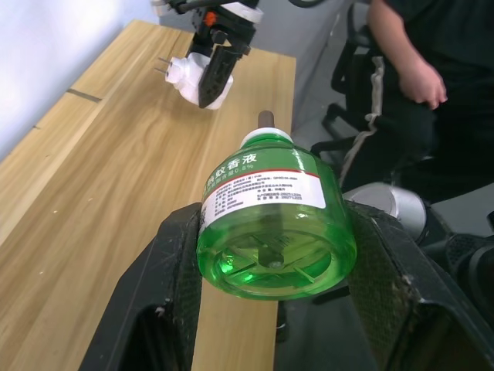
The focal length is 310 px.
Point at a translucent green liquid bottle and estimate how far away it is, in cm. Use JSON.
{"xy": [270, 225], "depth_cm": 7.0}
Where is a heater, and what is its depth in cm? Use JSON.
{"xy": [193, 78], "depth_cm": 33.0}
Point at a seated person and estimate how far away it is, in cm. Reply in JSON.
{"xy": [409, 69], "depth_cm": 82.8}
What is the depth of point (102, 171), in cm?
32.4
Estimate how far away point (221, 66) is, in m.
0.307
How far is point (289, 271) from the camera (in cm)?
8.4
